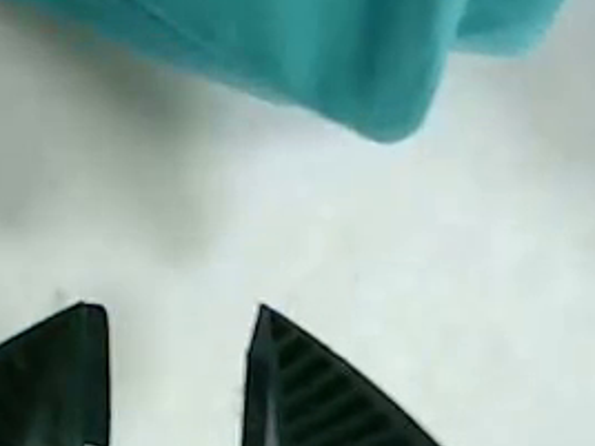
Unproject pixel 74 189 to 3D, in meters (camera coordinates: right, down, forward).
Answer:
(-0.030, -0.004, 0.134)

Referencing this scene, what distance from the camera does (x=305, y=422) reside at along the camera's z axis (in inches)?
4.24

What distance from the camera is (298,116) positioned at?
0.451 ft

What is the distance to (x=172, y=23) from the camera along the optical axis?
0.121 m

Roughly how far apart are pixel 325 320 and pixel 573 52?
4.9cm

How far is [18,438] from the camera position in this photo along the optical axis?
10.2cm

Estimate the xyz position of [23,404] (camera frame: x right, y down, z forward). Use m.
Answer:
(-0.030, 0.020, 0.107)

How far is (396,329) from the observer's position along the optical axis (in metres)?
0.150

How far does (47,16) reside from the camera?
12.6cm

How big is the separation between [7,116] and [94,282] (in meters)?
0.027

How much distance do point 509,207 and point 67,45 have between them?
0.214 feet

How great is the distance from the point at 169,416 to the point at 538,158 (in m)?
0.063

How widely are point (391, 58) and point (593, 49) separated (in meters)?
0.032

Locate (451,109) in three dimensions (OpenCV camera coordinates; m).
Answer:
(0.021, -0.015, 0.142)

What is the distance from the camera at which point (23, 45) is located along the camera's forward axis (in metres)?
0.127

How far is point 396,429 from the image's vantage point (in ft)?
0.353

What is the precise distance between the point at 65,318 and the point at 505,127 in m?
0.065

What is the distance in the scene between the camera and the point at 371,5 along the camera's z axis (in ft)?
0.410
